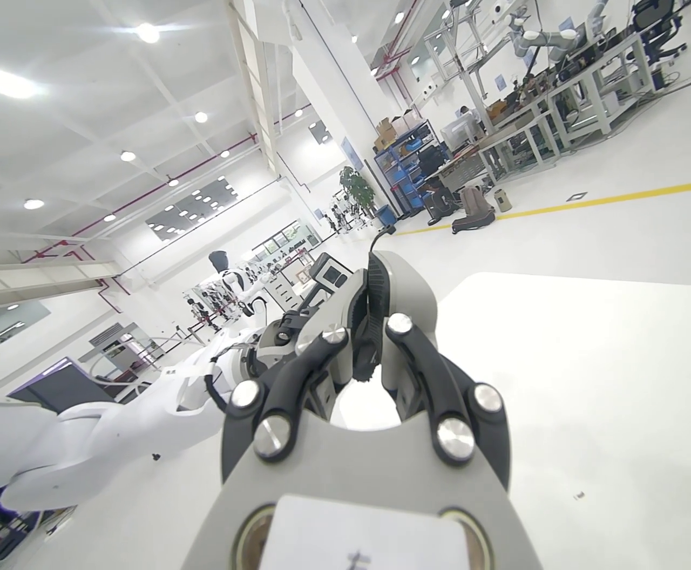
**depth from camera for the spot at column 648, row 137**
The camera is 221.3 cm from the spot at column 648, row 137.

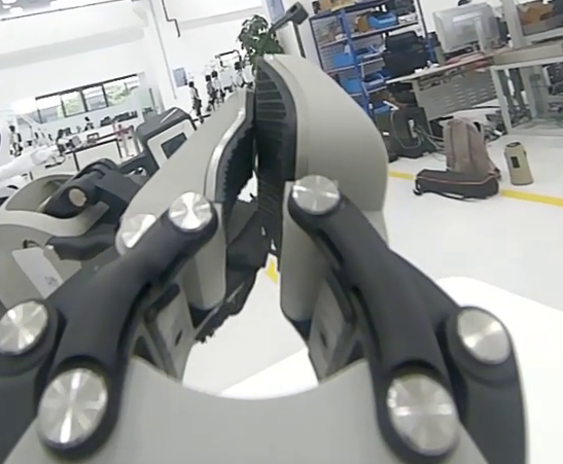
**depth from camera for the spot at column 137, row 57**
The camera is 654.9 cm from the spot at column 137, row 57.

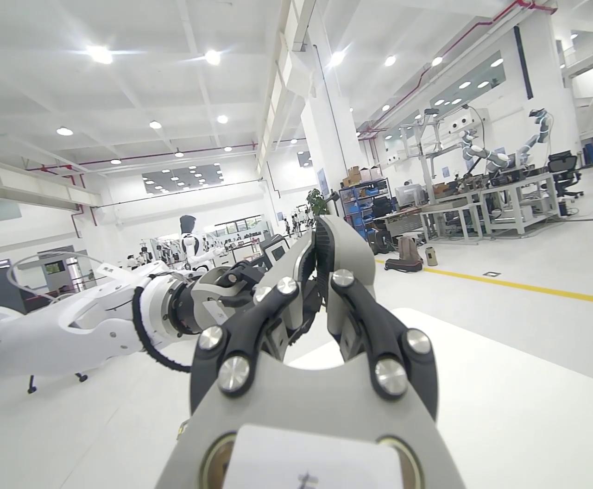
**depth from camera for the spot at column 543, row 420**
The camera is 32.8 cm from the spot at column 543, row 420.

